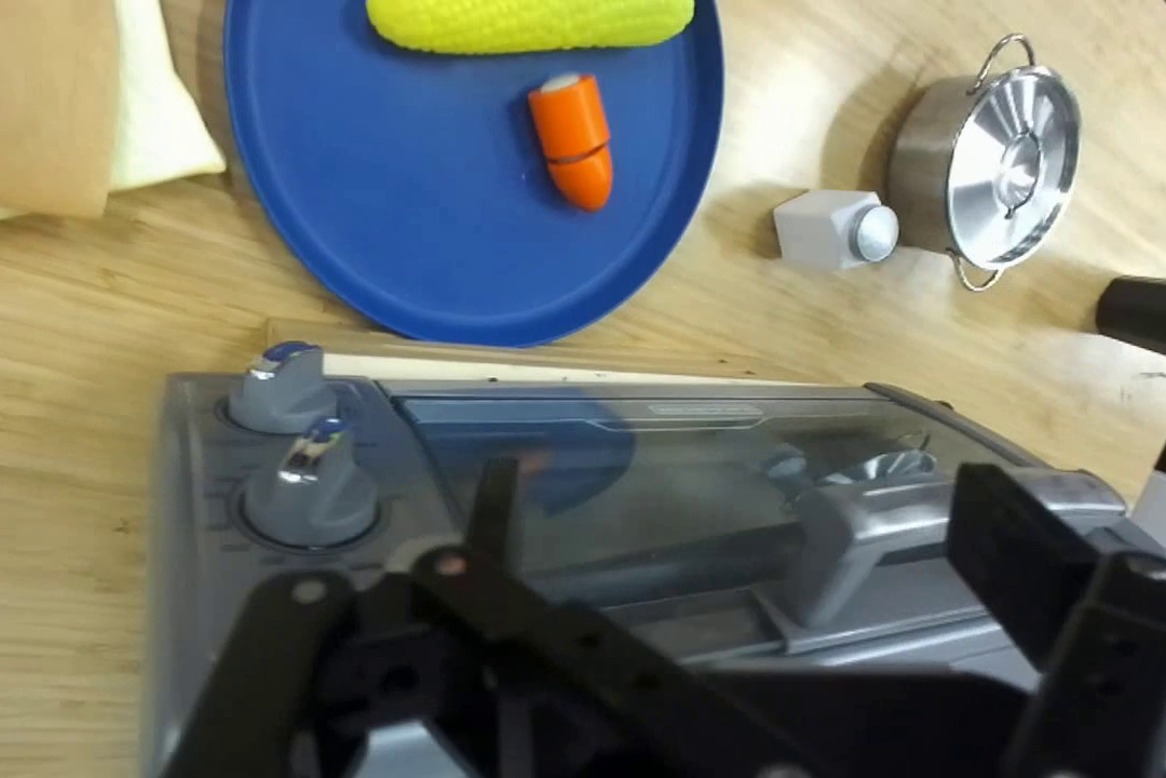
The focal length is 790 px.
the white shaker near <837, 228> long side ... 2.7 inches
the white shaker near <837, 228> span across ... 1.8 inches
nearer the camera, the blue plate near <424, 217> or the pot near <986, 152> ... The blue plate
